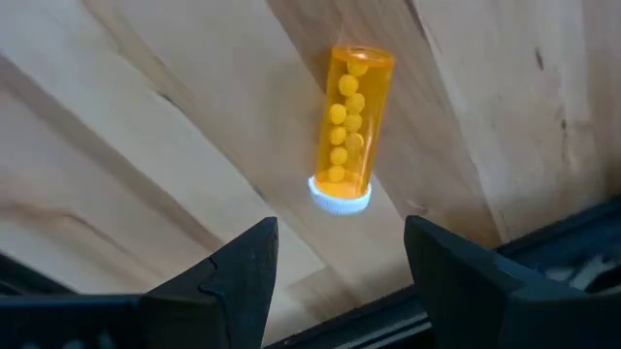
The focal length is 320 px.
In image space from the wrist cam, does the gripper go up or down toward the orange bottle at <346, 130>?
Up.
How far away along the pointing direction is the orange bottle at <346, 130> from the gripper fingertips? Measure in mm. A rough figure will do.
Around 34 mm.
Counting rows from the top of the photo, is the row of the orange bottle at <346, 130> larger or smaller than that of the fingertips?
Smaller.
